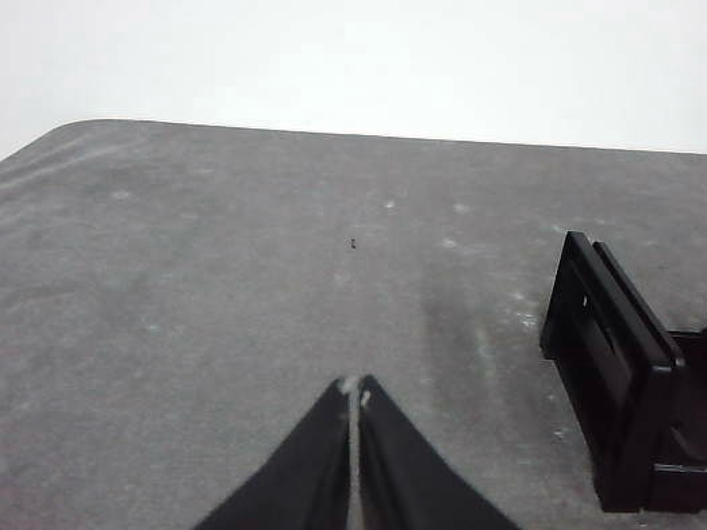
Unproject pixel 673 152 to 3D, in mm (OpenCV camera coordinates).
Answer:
(368, -130, 705)

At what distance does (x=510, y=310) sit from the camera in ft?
1.331

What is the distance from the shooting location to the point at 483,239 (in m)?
0.494

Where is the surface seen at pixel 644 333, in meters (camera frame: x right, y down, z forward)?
(0.118, 0.028, 0.250)

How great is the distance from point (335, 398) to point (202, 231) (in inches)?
15.64

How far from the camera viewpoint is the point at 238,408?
315mm

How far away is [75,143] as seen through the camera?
65.1 cm

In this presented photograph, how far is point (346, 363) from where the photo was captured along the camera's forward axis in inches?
13.80

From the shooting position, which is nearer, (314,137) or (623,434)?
(623,434)

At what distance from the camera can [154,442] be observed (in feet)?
0.963

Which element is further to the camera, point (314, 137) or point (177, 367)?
point (314, 137)

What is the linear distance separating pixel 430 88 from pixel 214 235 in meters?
0.335

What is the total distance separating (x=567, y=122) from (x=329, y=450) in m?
0.679

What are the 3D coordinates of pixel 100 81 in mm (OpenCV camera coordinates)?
(-291, -212, 707)

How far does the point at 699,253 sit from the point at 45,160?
598 mm

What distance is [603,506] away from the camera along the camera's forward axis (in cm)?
26.9

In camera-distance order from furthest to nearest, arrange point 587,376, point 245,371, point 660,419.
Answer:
point 245,371, point 587,376, point 660,419

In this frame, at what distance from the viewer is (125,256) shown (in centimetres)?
44.7

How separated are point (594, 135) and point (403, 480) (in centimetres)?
69.7

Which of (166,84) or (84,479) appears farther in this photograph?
(166,84)

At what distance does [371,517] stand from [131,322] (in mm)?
304

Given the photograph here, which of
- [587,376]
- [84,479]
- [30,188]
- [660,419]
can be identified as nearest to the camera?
[660,419]

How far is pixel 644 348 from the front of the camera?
242 millimetres
